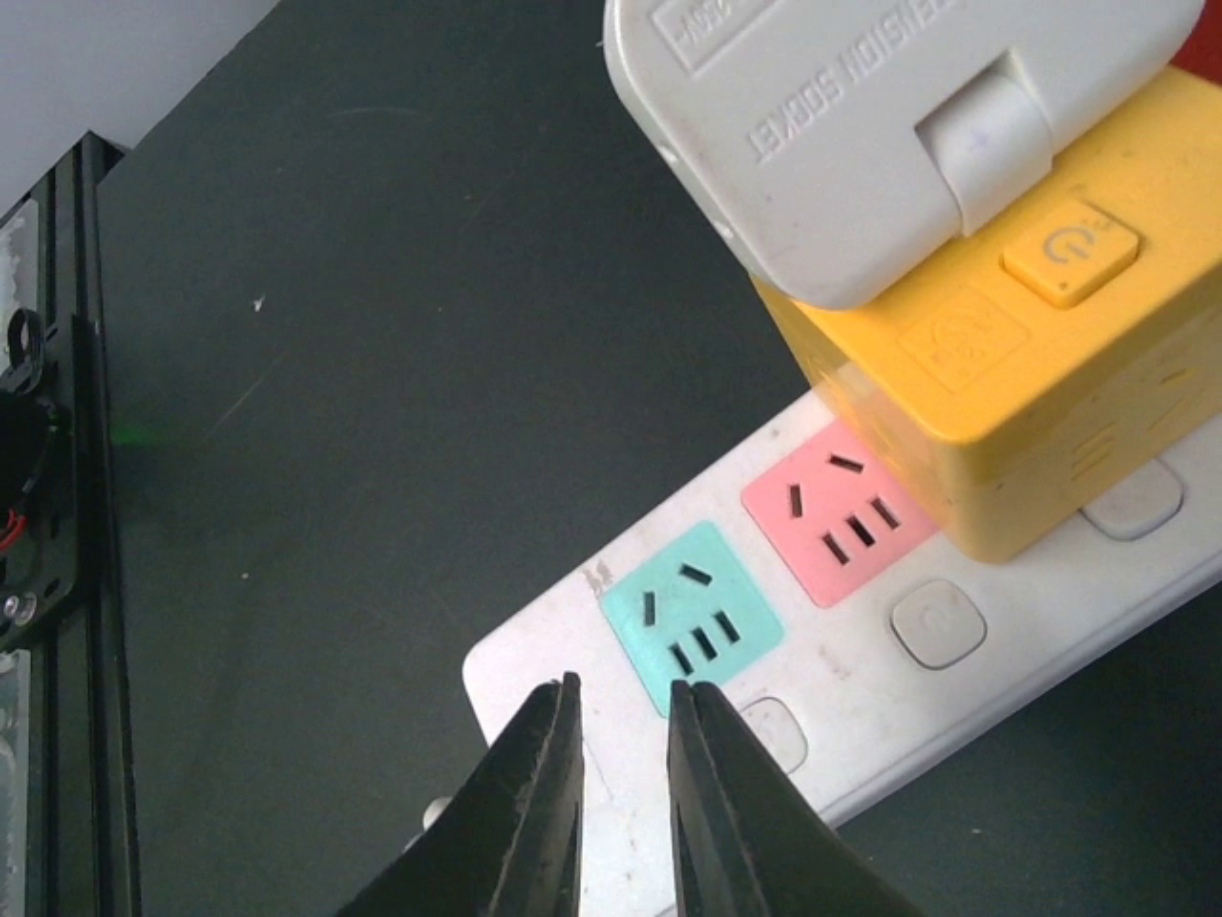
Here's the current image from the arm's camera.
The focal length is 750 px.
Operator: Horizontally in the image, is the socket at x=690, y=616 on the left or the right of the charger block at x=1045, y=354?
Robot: left
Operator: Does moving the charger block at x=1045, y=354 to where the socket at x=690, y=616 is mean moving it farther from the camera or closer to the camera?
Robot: farther
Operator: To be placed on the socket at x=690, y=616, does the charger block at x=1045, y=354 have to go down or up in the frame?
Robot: down
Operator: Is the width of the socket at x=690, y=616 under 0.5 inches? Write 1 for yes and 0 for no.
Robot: 0
